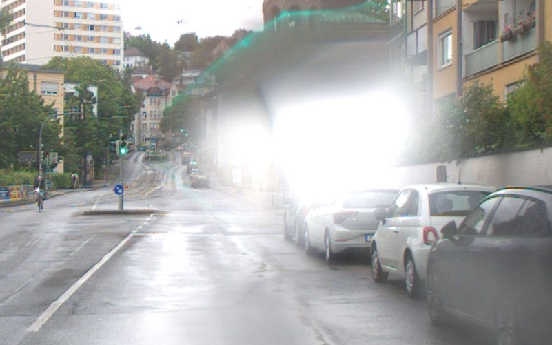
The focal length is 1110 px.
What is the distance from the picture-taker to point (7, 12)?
70285mm

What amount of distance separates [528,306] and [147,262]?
1371cm

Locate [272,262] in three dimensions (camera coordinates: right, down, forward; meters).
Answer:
(-0.08, 1.70, 22.28)

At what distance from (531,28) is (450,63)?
34.9ft

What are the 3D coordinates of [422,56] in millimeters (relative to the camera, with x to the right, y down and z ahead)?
(6465, -4863, 49850)

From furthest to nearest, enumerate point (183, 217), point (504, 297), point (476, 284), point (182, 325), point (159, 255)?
point (183, 217) → point (159, 255) → point (182, 325) → point (476, 284) → point (504, 297)

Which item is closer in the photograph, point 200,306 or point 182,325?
point 182,325

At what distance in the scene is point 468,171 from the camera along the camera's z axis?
29.5m

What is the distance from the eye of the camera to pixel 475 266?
36.1 feet

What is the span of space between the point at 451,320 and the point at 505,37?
26061mm

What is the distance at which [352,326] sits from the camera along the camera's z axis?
12.9 metres

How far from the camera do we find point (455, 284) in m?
11.4

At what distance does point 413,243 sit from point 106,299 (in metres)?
4.29

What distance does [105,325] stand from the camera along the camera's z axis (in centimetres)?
1283

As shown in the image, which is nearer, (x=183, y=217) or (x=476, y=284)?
(x=476, y=284)

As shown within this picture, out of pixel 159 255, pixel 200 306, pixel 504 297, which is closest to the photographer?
pixel 504 297

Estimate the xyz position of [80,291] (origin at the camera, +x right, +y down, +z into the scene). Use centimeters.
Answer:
(-290, 169, 1634)

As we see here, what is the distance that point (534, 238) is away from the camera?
9.29m

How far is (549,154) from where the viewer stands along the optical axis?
2329 centimetres

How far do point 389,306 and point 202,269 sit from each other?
5.94 m

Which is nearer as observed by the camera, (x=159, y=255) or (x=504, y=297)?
(x=504, y=297)

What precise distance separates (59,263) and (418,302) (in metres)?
8.71

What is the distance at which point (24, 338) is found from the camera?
11.5 m
